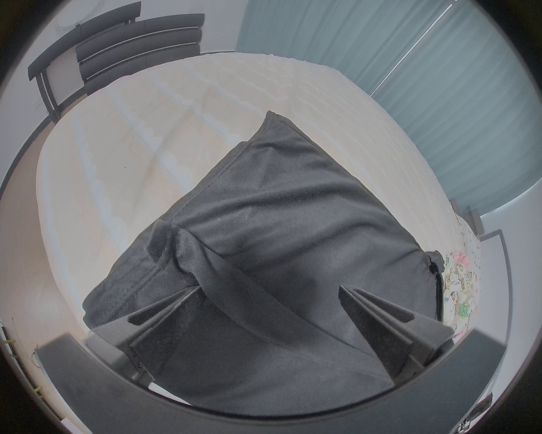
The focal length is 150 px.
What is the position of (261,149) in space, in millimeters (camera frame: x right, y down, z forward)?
(-10, -75, 153)

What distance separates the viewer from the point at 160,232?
0.09 metres

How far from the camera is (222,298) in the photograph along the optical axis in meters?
0.09

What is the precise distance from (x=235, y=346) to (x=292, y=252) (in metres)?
0.09

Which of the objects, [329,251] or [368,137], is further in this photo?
[368,137]

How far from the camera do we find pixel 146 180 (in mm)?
112

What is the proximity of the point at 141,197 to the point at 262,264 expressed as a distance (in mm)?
124

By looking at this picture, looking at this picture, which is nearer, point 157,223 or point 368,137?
point 157,223

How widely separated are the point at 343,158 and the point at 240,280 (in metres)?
0.24

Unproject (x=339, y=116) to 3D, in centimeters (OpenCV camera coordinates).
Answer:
(16.9, -24.6, 29.4)

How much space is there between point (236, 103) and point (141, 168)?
0.17 meters

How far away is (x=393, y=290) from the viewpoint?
155 mm

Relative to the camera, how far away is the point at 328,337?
4.22 inches

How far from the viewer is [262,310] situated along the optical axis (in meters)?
0.10

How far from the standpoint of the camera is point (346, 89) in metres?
0.48

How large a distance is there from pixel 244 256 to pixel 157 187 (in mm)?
103

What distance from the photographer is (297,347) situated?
0.10m

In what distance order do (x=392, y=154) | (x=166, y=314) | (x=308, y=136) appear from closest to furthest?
(x=166, y=314) → (x=308, y=136) → (x=392, y=154)

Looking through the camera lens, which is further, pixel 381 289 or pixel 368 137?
pixel 368 137

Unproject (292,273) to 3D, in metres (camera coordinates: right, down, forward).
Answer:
(0.019, 0.048, 0.118)

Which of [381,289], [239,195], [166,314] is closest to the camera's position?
[166,314]

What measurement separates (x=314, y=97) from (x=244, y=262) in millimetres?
404

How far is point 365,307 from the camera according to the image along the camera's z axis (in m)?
0.06
